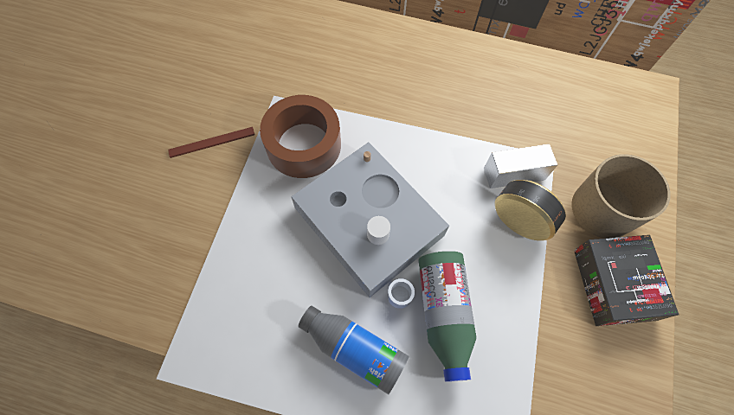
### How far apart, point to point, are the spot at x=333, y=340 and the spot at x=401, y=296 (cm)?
11.1 centimeters

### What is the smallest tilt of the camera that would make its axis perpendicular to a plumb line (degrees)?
66 deg

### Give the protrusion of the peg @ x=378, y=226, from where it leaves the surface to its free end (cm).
2.8 centimeters

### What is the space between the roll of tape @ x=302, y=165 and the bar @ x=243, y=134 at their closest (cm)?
2.2 centimeters

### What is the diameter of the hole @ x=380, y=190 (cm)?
5.0 centimeters

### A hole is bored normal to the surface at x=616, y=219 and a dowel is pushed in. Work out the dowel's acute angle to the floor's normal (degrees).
90 deg

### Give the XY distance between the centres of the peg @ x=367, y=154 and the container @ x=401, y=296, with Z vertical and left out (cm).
18.6 centimeters

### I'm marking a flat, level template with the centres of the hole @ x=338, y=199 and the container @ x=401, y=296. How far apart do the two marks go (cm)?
14.5 centimeters

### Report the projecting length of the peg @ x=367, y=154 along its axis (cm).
1.3 centimeters

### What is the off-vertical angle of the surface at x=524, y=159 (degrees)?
90 deg

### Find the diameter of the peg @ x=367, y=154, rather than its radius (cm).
1.0 centimeters

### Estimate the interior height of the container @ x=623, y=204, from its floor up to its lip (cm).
7.2 centimeters

